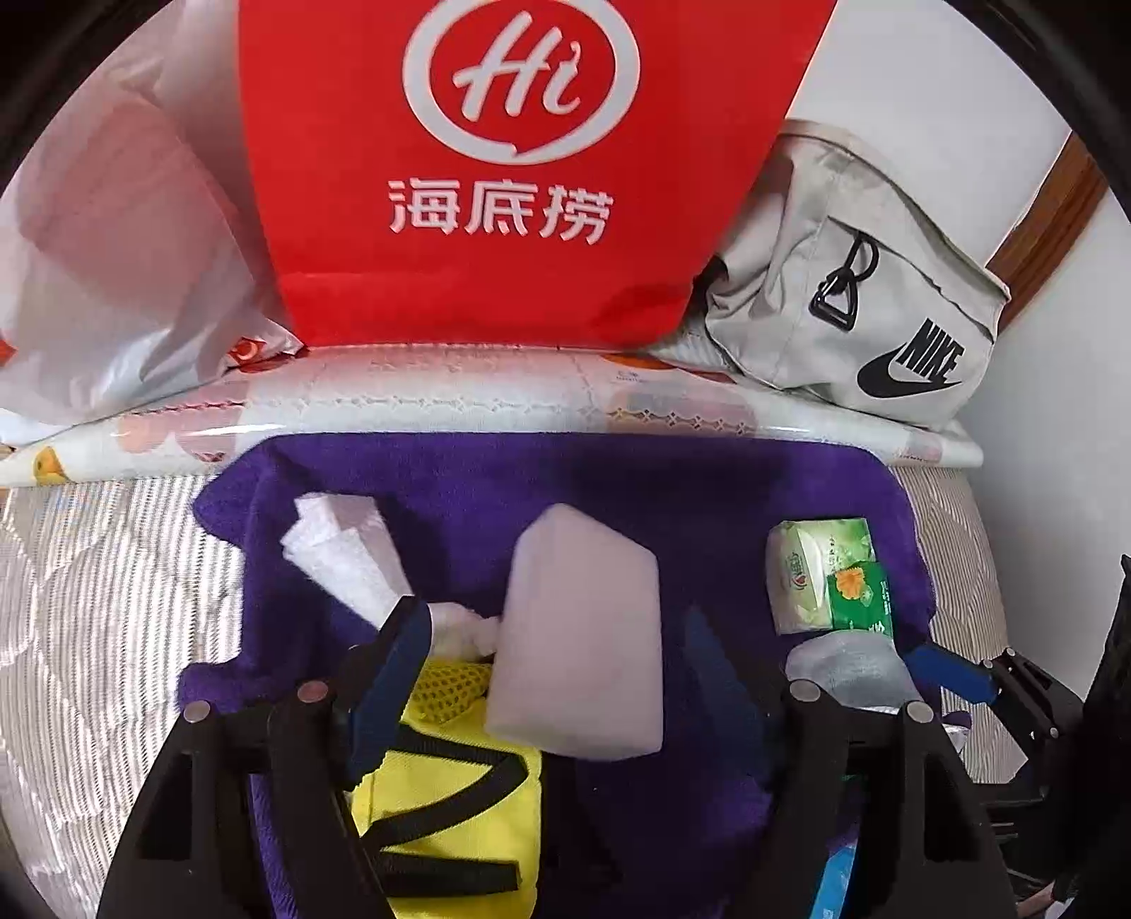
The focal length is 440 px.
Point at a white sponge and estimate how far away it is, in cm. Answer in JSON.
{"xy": [578, 637], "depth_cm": 12.9}
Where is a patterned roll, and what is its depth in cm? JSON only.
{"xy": [493, 403], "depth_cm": 17.7}
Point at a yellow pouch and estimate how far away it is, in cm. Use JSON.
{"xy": [453, 799], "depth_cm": 11.4}
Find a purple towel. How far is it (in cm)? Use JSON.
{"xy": [567, 480], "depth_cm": 18.4}
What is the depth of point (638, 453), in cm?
18.6
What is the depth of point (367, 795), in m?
0.106
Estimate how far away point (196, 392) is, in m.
0.152
